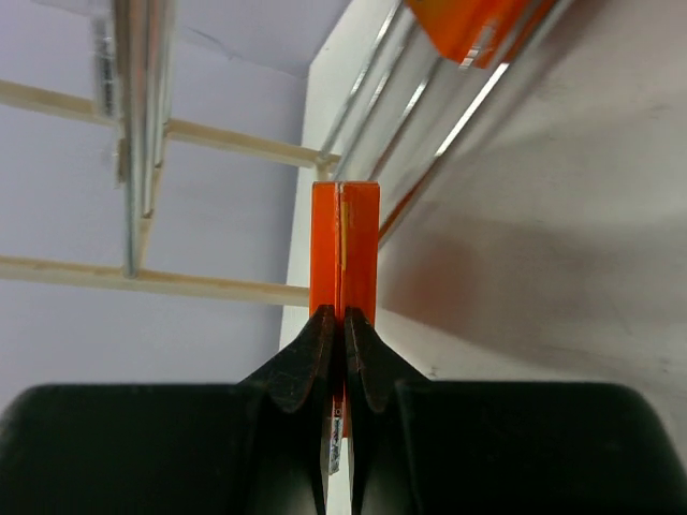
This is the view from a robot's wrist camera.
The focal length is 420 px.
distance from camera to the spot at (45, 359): 54.8 centimeters.
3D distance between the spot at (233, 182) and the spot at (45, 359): 35.2 centimeters.
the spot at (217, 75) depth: 66.3 centimeters.
